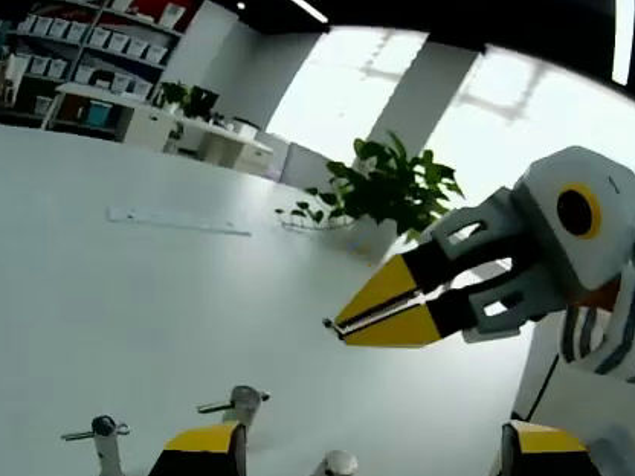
> From this vantage point, how far off is the surface at (525, 405)? (Unit: m)
1.83 metres
> Please tell me the depth of the surface at (280, 147) as seen from the camera. (Unit: m)
4.19 metres
> Not the pixel distance, the real one: how far is the surface at (280, 147) from the surface at (347, 29)? (Unit: m)
1.94 metres
> What's the depth to the surface at (234, 119)? (Unit: m)
3.92 metres
> Would you say the surface at (362, 64) or the surface at (383, 472) is farther from the camera?
The surface at (362, 64)
